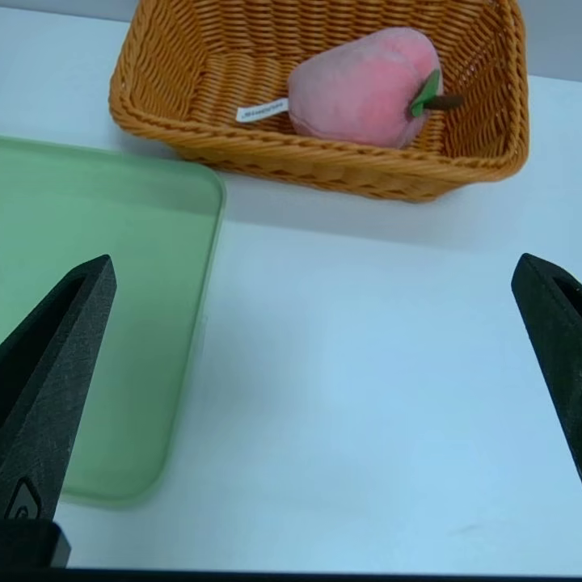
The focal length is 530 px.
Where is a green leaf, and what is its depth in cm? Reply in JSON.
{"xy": [429, 91], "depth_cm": 37.3}
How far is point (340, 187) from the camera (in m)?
0.435
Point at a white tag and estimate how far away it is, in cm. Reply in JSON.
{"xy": [250, 114], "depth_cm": 45.3}
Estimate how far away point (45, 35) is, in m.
0.518
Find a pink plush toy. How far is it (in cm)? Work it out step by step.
Location: (354, 87)
Edges: (292, 72), (418, 90)
Size in pixels = √((418 − 292)² + (90 − 72)²) = 127 px
True size ≈ 9.2 cm
Depth = focal length × true size ÷ size in pixels = 530 × 9.2 ÷ 127 = 38.4 cm
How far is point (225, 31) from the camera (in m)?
0.480
